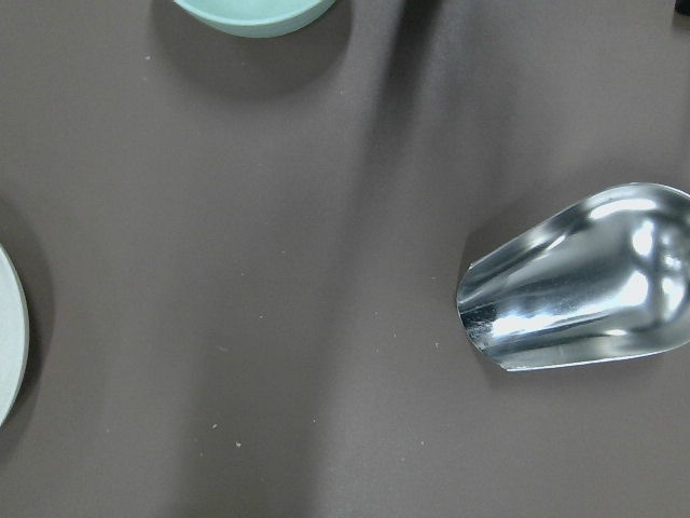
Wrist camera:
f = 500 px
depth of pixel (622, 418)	12.4 in
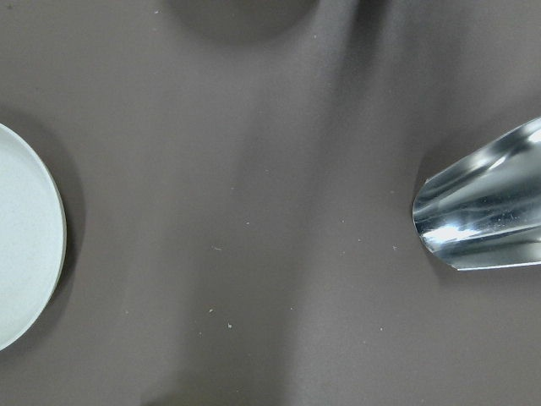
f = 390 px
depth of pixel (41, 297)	12.6 in
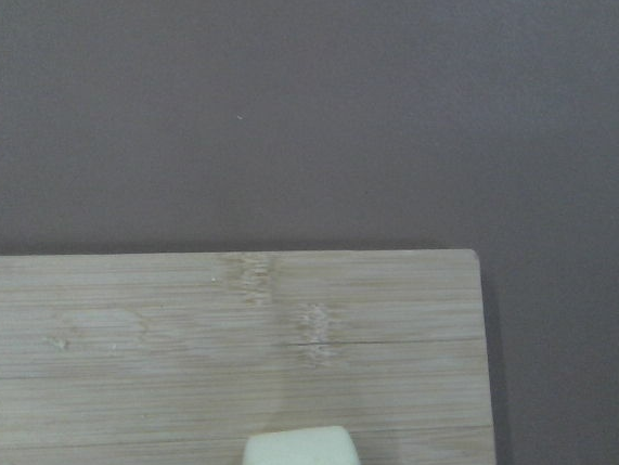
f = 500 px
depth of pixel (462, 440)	7.1 in
